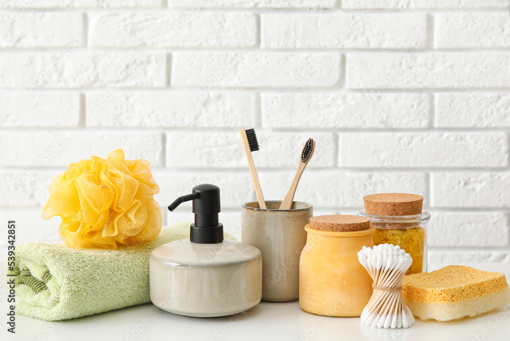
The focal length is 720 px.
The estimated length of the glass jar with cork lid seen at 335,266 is 98 millimeters.
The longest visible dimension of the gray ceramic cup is 104 millimeters.
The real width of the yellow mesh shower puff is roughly 115 millimeters.
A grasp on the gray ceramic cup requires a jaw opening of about 66 millimeters.
